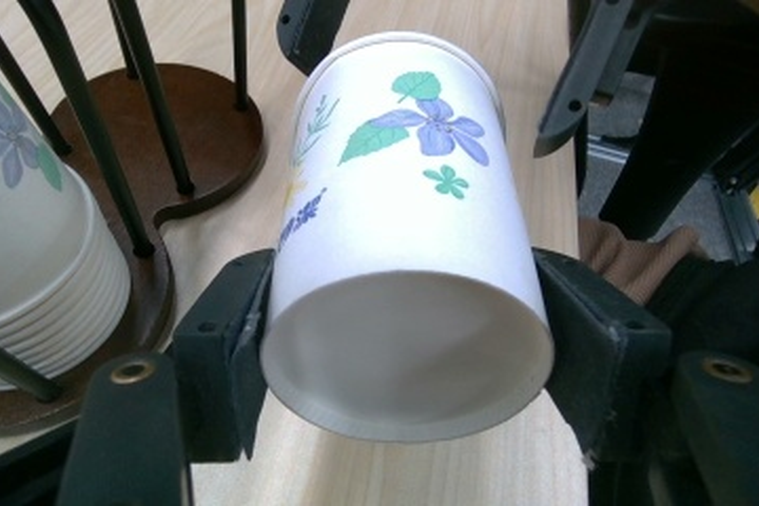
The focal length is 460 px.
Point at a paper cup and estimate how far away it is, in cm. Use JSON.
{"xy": [407, 351], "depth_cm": 7.2}
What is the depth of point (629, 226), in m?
0.479
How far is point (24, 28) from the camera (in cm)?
28.2
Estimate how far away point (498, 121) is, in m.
0.106
